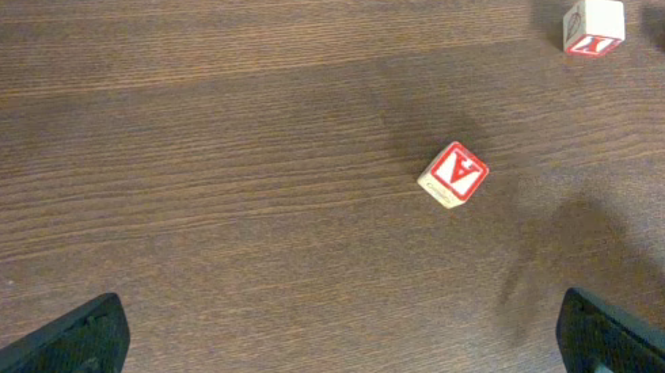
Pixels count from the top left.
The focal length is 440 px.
**Suppose a robot drags the red-lettered block at [451, 178] a little to the left. Relative to the image, is that away from the centre or toward the centre?**
toward the centre

**If one arm comes in from the left edge of the photo and another from the right, which arm is farther from the red-lettered block at [451, 178], left or right?**
left

